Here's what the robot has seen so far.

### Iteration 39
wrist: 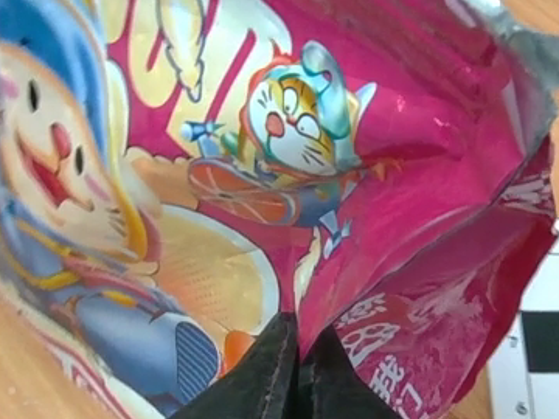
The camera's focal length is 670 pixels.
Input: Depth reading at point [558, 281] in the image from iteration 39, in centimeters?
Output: 38 cm
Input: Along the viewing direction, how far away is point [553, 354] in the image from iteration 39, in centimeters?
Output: 36 cm

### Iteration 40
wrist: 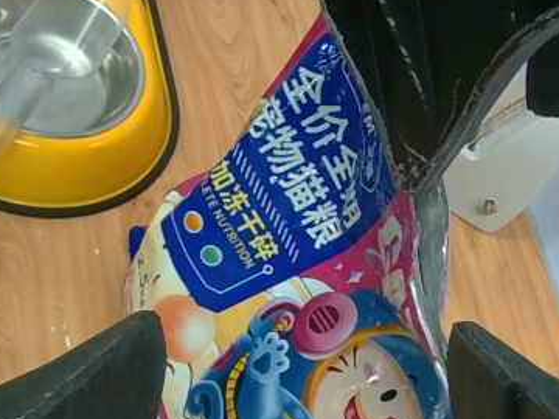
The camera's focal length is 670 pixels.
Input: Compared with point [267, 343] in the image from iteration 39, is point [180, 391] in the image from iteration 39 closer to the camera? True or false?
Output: False

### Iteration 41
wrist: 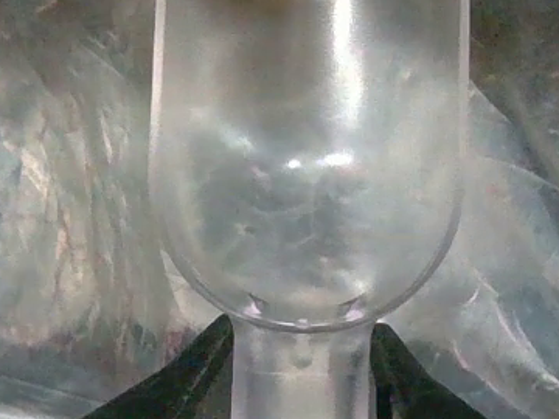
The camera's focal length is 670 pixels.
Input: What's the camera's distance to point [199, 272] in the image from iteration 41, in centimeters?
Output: 12 cm

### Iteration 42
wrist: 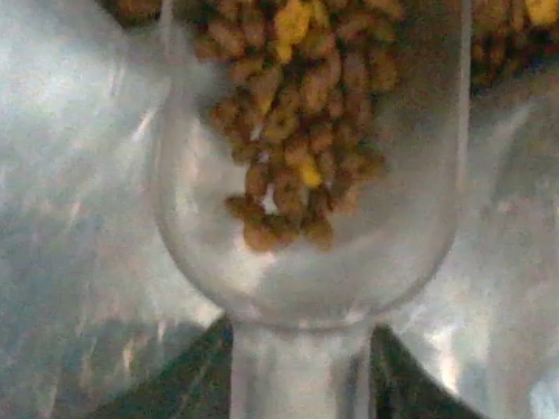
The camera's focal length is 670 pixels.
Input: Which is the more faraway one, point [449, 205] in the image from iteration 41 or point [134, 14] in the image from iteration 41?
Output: Point [134, 14] in the image from iteration 41
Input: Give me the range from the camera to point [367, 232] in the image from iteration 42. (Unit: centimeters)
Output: 13 cm
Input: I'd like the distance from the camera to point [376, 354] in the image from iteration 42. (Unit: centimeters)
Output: 11 cm
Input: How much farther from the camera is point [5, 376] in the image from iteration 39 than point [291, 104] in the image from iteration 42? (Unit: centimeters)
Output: 23 cm
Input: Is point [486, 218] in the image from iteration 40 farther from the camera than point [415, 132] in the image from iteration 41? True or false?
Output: True
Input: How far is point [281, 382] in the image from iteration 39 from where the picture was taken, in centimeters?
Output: 10 cm
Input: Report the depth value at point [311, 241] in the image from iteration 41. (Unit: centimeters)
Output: 13 cm
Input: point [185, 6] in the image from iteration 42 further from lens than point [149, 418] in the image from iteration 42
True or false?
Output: True
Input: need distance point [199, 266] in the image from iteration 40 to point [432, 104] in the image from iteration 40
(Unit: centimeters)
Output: 18 cm
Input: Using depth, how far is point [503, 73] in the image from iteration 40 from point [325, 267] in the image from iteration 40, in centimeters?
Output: 18 cm
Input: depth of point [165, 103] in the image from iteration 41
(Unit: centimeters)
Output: 13 cm
